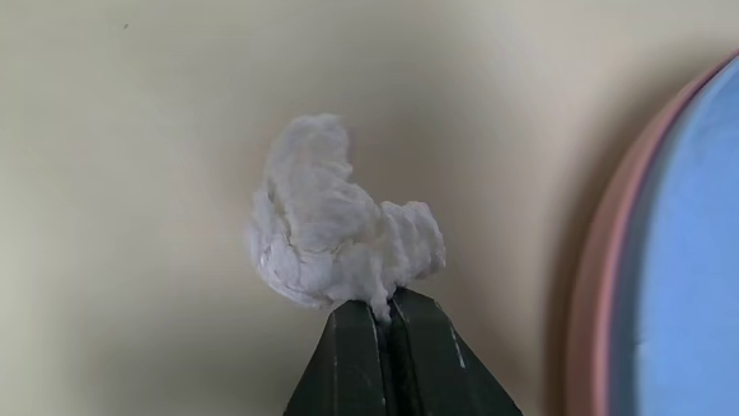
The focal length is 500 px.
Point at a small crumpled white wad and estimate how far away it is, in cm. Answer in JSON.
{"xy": [332, 227], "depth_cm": 9.2}
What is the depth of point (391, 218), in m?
0.096
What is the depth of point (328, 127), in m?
0.101
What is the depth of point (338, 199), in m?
0.094
